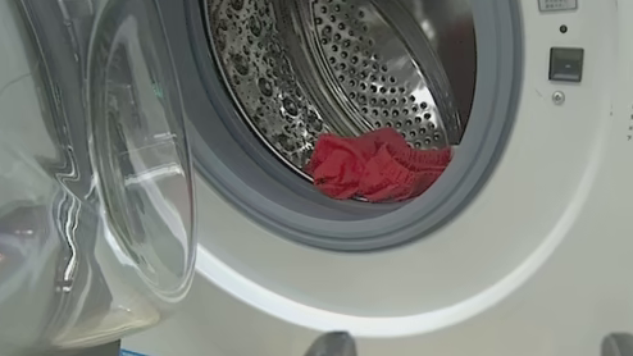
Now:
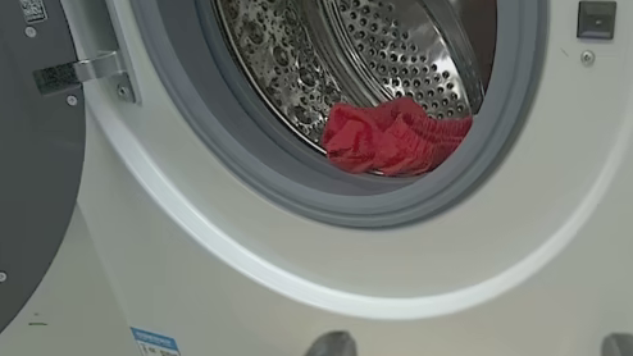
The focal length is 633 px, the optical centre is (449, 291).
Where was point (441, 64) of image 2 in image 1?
[419, 95]
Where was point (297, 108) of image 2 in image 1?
[281, 136]
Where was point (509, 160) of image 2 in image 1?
[487, 189]
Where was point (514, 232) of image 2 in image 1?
[492, 255]
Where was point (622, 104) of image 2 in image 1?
[589, 139]
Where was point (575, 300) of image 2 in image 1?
[549, 318]
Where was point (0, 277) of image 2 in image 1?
hidden
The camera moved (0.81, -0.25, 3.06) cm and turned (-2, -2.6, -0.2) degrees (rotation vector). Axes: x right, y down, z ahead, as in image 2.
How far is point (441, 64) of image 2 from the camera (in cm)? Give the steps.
Match in image 1: (419, 95)
Lens distortion: small
Without the rotation = (419, 95) rotated by (2, 2.6, 0.2) degrees = (448, 71)
Parallax in x = 448 - 441 = 7 px, too small to triangulate
Depth: about 75.1 cm
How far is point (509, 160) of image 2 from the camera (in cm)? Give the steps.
Match in image 1: (487, 189)
Lens distortion: small
Without the rotation = (487, 189) rotated by (2, 2.6, 0.2) degrees = (517, 166)
Parallax in x = 517 - 509 = 8 px, too small to triangulate
Depth: about 42.0 cm
